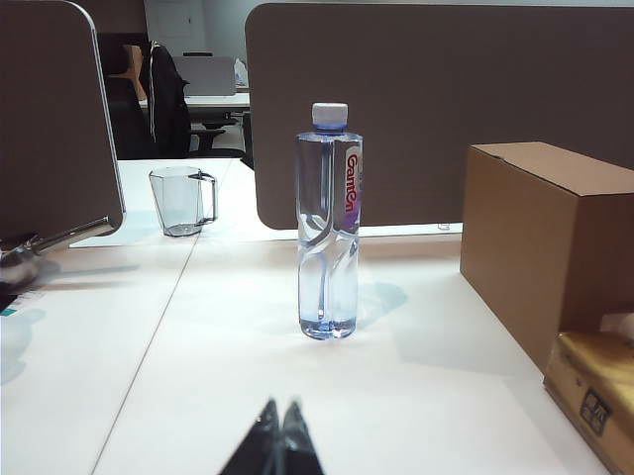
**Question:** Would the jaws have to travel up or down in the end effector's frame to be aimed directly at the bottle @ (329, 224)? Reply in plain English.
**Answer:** For pointing at the bottle @ (329, 224), the required vertical shift in the gripper's frame is down.

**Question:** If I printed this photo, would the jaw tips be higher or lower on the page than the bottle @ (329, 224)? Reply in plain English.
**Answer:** The jaw tips are lower in the photo.

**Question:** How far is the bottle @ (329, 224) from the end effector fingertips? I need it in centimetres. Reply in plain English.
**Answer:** Measured from the fingertips, the bottle @ (329, 224) is 33 centimetres away.

